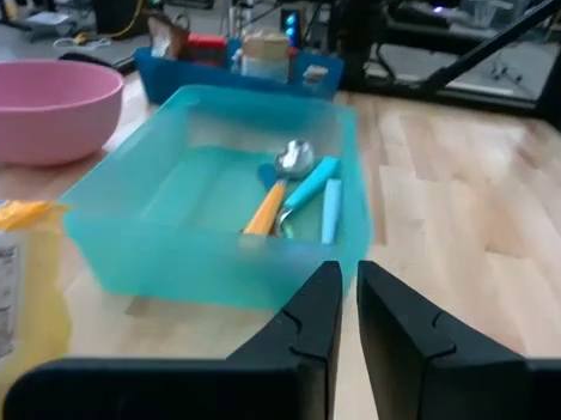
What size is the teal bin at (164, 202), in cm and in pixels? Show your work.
Actual span ≈ 18.5 cm
Edges: (79, 181), (369, 211)
Apparent span = sqrt((369 - 79)^2 + (211 - 181)^2) = 292 px
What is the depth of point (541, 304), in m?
0.296
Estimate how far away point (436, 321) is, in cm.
7.0
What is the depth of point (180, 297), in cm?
25.8
